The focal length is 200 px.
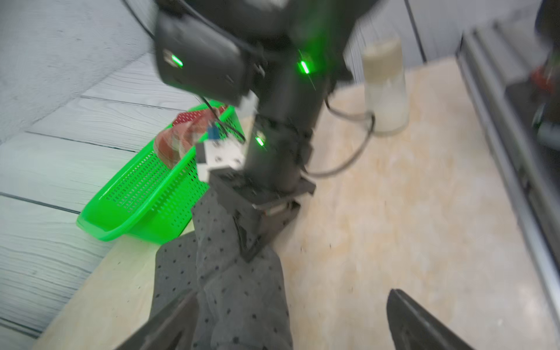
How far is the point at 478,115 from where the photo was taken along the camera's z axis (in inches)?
10.47

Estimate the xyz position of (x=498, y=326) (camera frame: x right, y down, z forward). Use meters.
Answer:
(0.158, 0.099, 0.143)

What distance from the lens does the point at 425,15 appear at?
39.9 cm

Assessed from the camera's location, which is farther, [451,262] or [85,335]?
[85,335]

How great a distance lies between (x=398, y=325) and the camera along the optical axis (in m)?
0.087

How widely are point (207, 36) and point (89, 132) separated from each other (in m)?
0.543

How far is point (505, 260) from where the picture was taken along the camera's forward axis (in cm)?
16.4

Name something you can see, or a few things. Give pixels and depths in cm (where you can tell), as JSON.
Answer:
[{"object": "cloth", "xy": [240, 290]}, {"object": "pale bottle", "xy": [385, 91], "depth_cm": 27.4}]

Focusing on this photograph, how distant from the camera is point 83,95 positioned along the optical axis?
471mm

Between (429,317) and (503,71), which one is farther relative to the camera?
(503,71)

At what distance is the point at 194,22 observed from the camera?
0.123m

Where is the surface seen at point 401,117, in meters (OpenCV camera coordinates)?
(0.174, -0.090, 0.291)

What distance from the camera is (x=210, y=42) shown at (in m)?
0.125

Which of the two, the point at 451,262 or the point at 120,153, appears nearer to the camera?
the point at 451,262

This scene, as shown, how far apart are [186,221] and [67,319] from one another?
25.2 cm

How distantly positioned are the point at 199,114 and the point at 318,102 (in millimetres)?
338

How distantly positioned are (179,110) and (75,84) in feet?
0.785

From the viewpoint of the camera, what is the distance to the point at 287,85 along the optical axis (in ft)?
0.458
